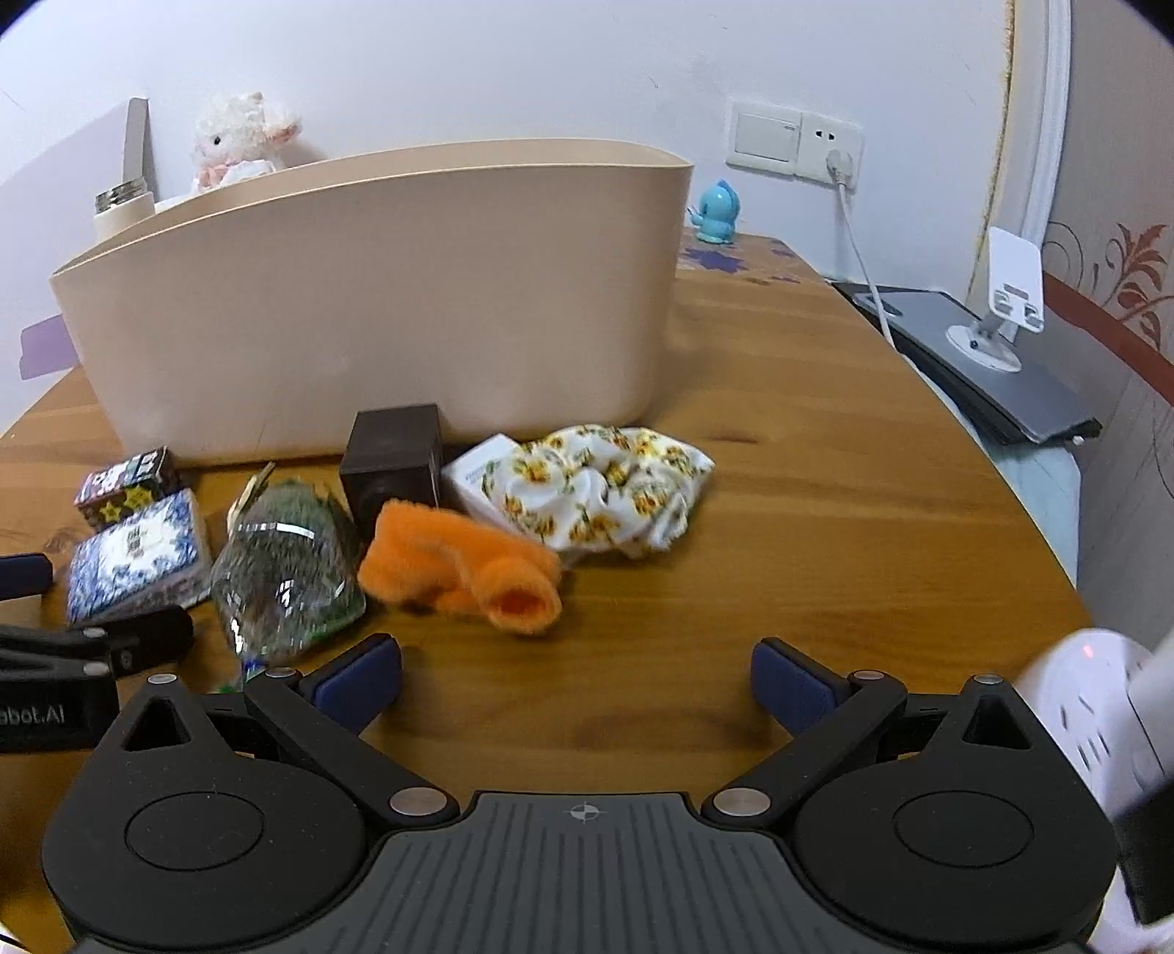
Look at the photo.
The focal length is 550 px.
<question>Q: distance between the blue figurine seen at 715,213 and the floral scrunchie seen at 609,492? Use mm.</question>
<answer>~484 millimeters</answer>
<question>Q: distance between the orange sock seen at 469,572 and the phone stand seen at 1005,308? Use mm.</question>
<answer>~541 millimeters</answer>
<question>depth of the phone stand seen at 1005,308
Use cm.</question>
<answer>~38.2 centimeters</answer>
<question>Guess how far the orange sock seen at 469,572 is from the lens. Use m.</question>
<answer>~0.148 meters</answer>
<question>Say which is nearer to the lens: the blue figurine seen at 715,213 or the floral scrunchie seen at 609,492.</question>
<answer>The floral scrunchie</answer>
